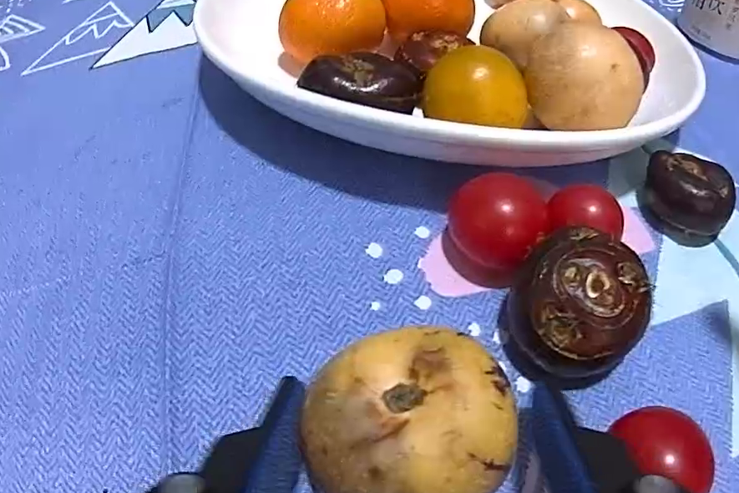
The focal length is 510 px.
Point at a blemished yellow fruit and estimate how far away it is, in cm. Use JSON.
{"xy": [408, 422], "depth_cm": 9.2}
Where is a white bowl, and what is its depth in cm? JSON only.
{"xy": [237, 11], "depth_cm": 22.8}
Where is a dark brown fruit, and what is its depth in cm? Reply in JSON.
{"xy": [580, 297], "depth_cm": 12.7}
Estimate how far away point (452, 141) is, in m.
0.151
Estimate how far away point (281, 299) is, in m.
0.149
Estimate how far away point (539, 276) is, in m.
0.132
